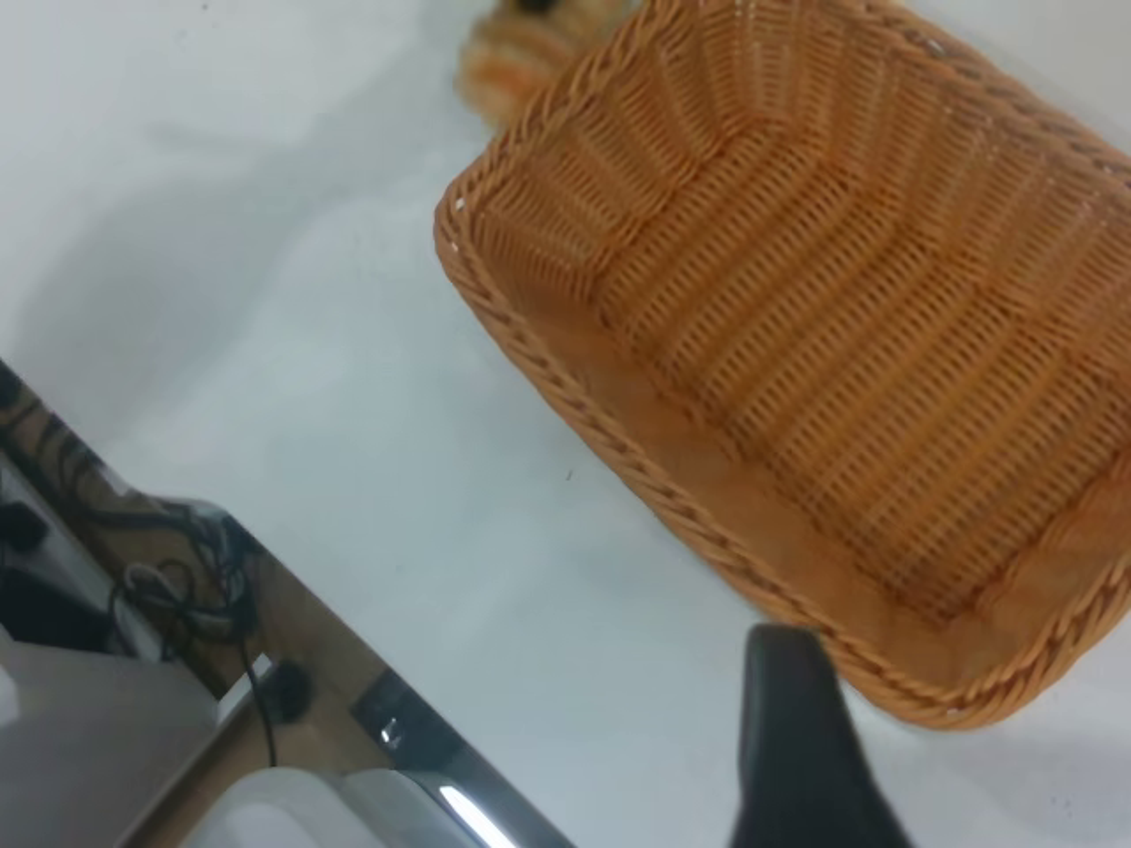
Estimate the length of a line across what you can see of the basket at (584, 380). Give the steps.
Physical size ~ 21.1 cm
Edge pixels: (668, 527), (1056, 109)
Apparent size = sqrt((1056 - 668)**2 + (527 - 109)**2) = 570 px
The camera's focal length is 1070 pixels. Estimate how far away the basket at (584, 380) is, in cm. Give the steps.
Depth = focal length * physical size / apparent size = 1070 * 21.1 / 570 = 39.6 cm
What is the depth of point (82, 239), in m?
0.614
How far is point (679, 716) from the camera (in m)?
0.456
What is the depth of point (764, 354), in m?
0.477
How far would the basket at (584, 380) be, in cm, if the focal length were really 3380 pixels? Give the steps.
Depth = focal length * physical size / apparent size = 3380 * 21.1 / 570 = 125.1 cm
